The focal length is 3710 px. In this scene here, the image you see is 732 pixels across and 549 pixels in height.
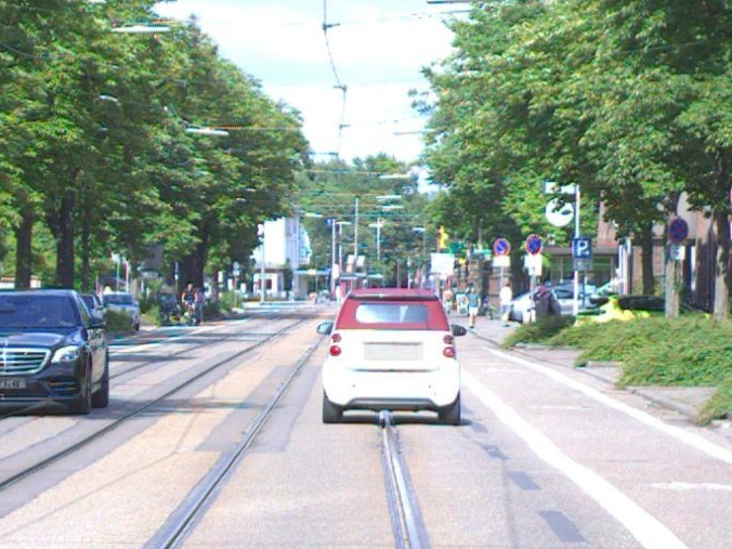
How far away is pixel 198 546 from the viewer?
2167 cm

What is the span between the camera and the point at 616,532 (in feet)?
76.3

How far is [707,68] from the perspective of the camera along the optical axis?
72.7m

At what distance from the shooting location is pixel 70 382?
145 feet

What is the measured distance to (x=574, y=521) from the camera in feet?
79.4
